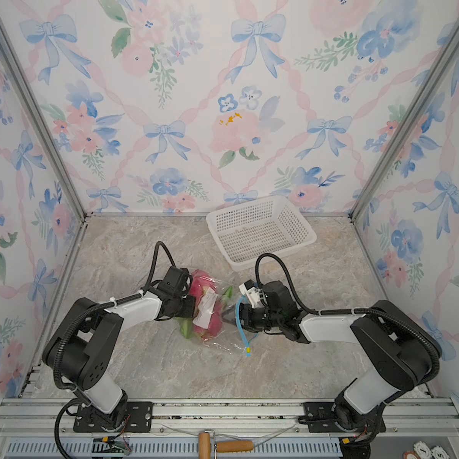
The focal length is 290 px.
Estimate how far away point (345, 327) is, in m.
0.546
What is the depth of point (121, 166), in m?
1.084
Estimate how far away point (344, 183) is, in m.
1.136
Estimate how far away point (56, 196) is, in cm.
107.6
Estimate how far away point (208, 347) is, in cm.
83.3
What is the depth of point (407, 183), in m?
0.955
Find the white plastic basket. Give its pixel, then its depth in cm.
(255, 233), 115.6 cm
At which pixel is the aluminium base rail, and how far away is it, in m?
(153, 430), 0.745 m
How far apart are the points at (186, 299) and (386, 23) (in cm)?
92.0
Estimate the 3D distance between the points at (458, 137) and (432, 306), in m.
0.488
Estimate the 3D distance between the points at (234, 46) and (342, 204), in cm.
77.7
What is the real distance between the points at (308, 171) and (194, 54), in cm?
58.5
